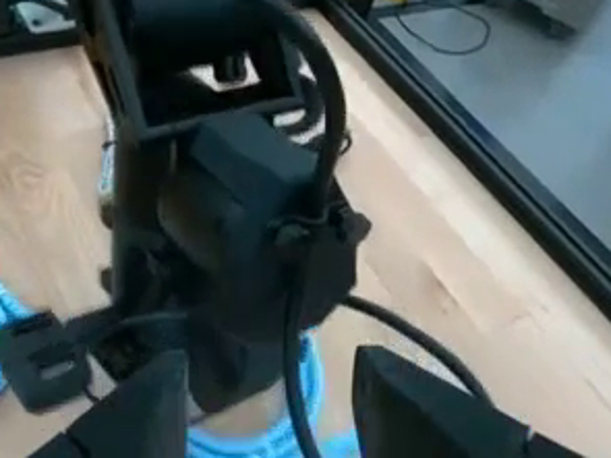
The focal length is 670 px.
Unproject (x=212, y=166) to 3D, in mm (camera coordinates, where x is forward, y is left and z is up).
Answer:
(247, 35, 23)

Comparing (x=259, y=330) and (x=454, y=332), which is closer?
(x=259, y=330)

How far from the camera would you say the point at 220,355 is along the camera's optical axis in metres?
0.300

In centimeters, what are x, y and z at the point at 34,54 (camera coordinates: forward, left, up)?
(61.1, 25.8, 16.6)

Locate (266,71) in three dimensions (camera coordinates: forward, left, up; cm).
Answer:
(27.7, 1.7, 6.4)

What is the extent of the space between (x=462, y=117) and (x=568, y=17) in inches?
87.19

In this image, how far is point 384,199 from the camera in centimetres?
59.8

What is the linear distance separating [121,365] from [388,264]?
0.898ft

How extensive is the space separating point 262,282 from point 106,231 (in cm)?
28.8

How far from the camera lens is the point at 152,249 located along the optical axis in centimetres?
29.7

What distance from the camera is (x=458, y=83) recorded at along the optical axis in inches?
92.23

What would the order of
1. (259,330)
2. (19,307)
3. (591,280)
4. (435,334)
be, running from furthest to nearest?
(591,280) → (435,334) → (19,307) → (259,330)

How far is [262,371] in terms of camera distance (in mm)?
306

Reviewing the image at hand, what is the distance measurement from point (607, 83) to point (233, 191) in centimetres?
260.1

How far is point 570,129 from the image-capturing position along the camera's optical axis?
2.316 metres

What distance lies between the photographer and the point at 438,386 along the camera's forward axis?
9.1 centimetres

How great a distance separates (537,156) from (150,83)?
81.89 inches

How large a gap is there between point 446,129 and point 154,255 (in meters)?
0.434

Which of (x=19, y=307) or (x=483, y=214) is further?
(x=483, y=214)

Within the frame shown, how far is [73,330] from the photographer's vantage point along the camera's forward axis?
1.054ft

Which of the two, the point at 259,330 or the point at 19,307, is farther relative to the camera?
the point at 19,307

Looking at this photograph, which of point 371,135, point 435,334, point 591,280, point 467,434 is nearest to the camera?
point 467,434

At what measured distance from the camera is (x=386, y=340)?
50.1cm
